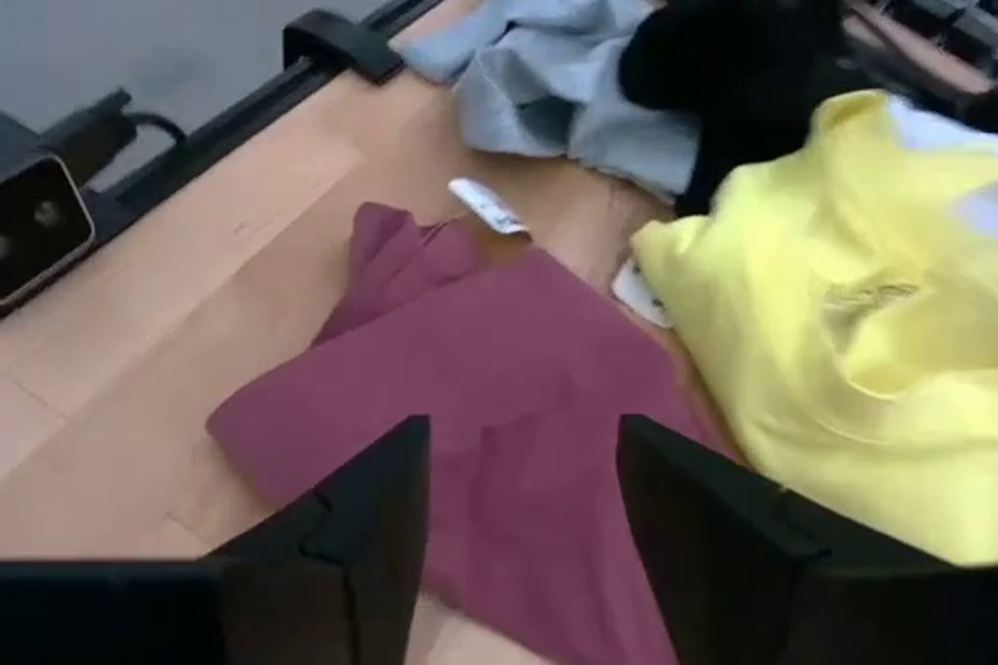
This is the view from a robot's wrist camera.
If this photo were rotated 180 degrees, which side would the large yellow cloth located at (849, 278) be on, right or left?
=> left
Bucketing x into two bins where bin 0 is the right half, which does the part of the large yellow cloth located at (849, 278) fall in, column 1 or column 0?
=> column 0
